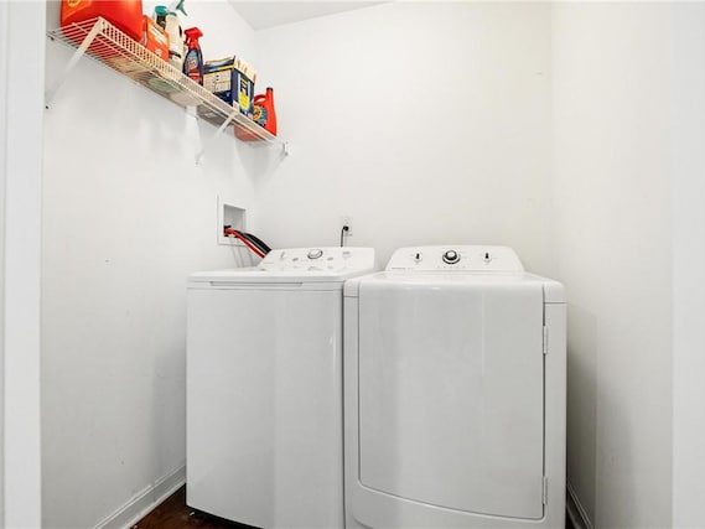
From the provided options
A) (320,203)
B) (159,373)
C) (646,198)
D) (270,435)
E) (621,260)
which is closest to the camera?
(646,198)

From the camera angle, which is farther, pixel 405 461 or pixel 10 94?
pixel 405 461

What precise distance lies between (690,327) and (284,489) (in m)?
1.17

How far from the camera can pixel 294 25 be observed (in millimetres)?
2050

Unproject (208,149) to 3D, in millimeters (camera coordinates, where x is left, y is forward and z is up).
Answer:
(711, 1684, 569)

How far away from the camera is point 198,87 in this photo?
1.37 metres

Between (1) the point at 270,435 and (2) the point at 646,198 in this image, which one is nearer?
(2) the point at 646,198

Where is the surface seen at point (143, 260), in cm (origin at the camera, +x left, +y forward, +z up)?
(81, 132, 1)

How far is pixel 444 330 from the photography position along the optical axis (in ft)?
3.30

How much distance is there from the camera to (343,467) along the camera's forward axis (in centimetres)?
111

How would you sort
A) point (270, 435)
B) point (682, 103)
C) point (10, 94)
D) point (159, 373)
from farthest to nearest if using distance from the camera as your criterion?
point (159, 373), point (270, 435), point (682, 103), point (10, 94)

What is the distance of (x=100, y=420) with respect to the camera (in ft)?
3.85

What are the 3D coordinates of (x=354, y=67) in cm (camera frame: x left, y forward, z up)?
(-1, 194, 112)

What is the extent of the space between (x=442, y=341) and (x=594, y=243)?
63 cm

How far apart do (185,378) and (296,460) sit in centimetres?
71

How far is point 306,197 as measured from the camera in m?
2.00

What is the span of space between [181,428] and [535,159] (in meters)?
2.09

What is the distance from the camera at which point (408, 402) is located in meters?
1.04

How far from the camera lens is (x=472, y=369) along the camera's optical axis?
982 mm

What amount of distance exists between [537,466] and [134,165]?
167 cm

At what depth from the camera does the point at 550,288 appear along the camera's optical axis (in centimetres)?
96

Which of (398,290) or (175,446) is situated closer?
(398,290)

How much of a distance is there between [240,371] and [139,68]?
3.62 ft
